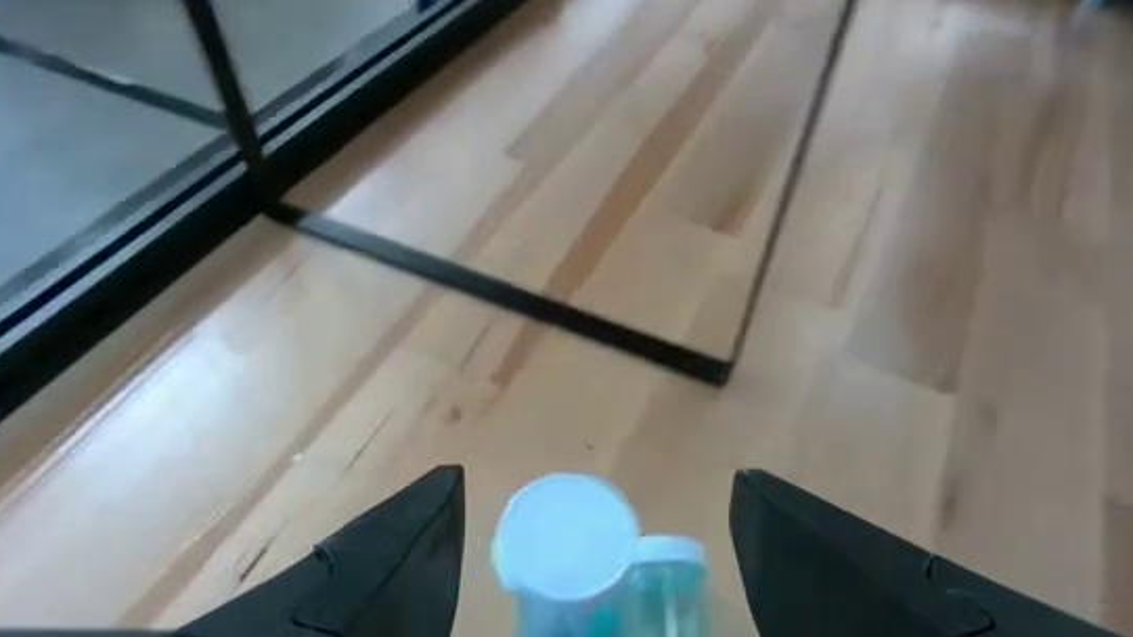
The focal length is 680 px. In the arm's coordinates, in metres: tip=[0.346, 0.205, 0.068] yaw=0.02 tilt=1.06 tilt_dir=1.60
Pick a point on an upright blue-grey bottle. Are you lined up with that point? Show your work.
Upright blue-grey bottle: pixel (562, 566)
Spot straight below the gripper: (607, 554)
Gap right in the image ≈ -0.008 m
Gap up in the image ≈ -0.003 m
Image right, in the arm's axes = (cos(yaw), sin(yaw)) = (cos(0.02), sin(0.02)) = (1.000, 0.020)
Image up, in the arm's axes = (-sin(yaw), cos(yaw)) = (-0.020, 1.000)
Move = gap right × image right + gap up × image up = -0.008 × (1.000, 0.020) + (-0.003) × (-0.020, 1.000) = (-0.008, -0.003) m
New position = tip + move = (0.346, 0.205) + (-0.008, -0.003) = (0.338, 0.202) m
Length of the move = √((-0.008)² + (-0.003)²) = 0.009 m
Lined up (within 0.02 m)? 0.009 < 0.02, so yes
